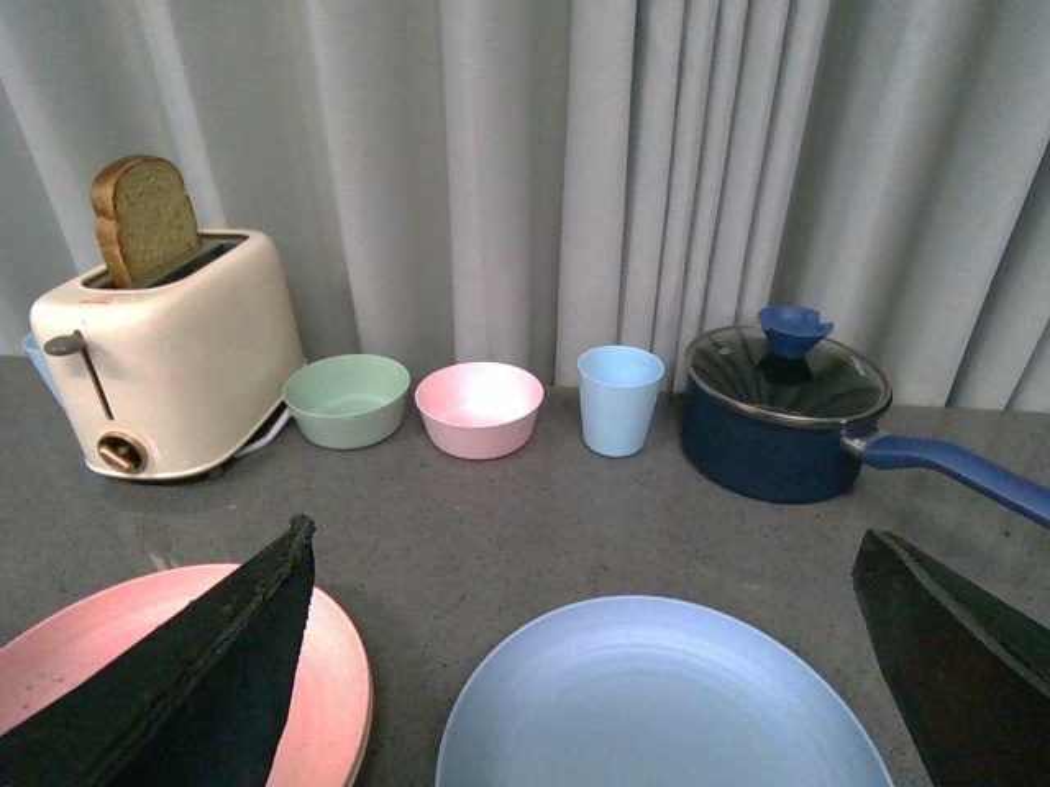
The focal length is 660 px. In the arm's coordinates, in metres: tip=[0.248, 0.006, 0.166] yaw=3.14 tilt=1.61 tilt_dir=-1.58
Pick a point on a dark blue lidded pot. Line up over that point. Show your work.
Dark blue lidded pot: at (786, 410)
Where the gripper would land: below the picture
Gap right in the picture ≈ 0.187 m
Gap up in the picture ≈ 0.361 m
Picture right, in the arm's axes = (cos(yaw), sin(yaw)) = (cos(3.14), sin(3.14)) = (-1.000, 0.002)
Picture up, in the arm's axes = (-sin(yaw), cos(yaw)) = (-0.002, -1.000)
Move = gap right * picture right + gap up * picture up = 0.187 * (-1.000, 0.002) + 0.361 * (-0.002, -1.000) = (-0.188, -0.361) m
Goal = tip + move = (0.248, 0.006) + (-0.188, -0.361) = (0.060, -0.355) m
Distance to move = sqrt((-0.188)^2 + (-0.361)^2) = 0.407 m
Lined up before moving (within 0.02 m)? 0.407 >= 0.02, so no
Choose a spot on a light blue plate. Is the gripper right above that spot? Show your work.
Light blue plate: at (658, 699)
Where the gripper would land: below the picture
Gap right in the picture ≈ 0.062 m
Gap up in the picture ≈ 0.173 m
Picture right, in the arm's axes = (cos(yaw), sin(yaw)) = (cos(3.14), sin(3.14)) = (-1.000, 0.002)
Picture up, in the arm's axes = (-sin(yaw), cos(yaw)) = (-0.002, -1.000)
Move = gap right * picture right + gap up * picture up = 0.062 * (-1.000, 0.002) + 0.173 * (-0.002, -1.000) = (-0.062, -0.173) m
Goal = tip + move = (0.248, 0.006) + (-0.062, -0.173) = (0.186, -0.167) m
Distance to move = sqrt((-0.062)^2 + (-0.173)^2) = 0.184 m
Lined up (within 0.02 m)? 0.184 >= 0.02, so no
